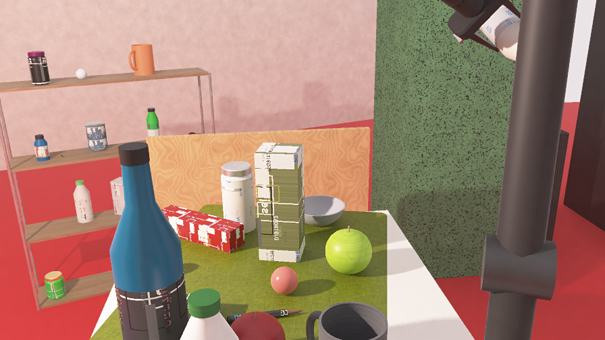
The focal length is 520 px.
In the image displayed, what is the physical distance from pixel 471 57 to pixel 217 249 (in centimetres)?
138.7

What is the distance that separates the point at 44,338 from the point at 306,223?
138.3cm

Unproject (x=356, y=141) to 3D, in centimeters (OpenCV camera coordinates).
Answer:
(13.4, -7.2, 129.4)

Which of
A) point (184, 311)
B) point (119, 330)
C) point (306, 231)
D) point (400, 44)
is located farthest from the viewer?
point (400, 44)

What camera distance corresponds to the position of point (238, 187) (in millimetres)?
974

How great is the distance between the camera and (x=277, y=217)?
34.83 inches

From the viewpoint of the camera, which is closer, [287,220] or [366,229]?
[287,220]

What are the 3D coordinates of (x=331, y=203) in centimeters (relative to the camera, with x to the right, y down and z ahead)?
(6.1, 7.1, 109.8)

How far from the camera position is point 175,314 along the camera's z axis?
0.577 m

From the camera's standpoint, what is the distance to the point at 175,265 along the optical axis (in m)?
0.565

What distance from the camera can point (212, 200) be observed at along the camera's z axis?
4.274 feet

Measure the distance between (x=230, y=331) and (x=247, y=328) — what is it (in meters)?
0.132

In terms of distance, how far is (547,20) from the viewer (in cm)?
42.5

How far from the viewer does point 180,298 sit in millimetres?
582

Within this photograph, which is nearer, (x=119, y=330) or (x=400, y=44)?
(x=119, y=330)

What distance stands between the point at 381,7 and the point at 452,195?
3.018 ft

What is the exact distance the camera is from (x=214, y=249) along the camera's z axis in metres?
0.960
